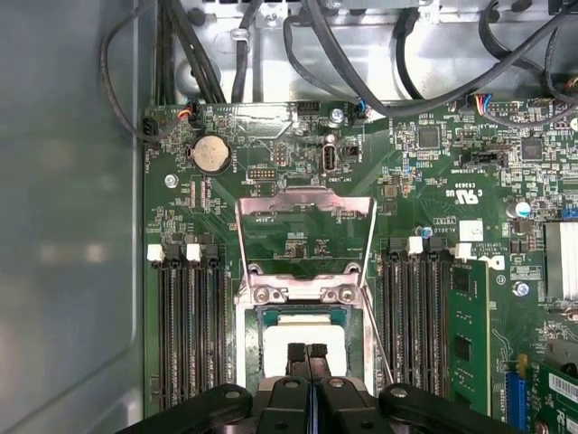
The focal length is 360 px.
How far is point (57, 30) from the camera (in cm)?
13.3
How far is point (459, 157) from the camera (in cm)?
20.1
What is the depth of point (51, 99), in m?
0.129
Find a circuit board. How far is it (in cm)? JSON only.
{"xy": [464, 303], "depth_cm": 17.8}
